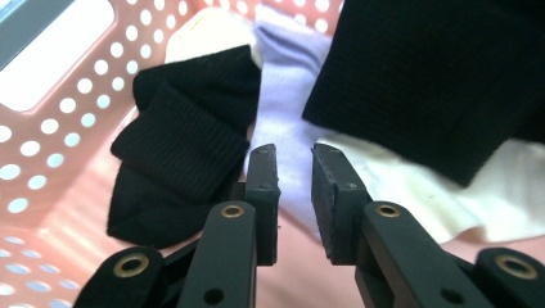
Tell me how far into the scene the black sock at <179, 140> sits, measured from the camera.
approx. 16.0 cm

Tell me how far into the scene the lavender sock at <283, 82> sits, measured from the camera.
approx. 16.0 cm

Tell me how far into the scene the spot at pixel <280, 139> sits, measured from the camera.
approx. 15.5 cm

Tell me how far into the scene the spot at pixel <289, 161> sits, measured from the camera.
approx. 14.7 cm

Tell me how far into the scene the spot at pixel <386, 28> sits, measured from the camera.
approx. 12.6 cm

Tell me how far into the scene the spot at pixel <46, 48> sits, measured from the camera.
approx. 14.3 cm

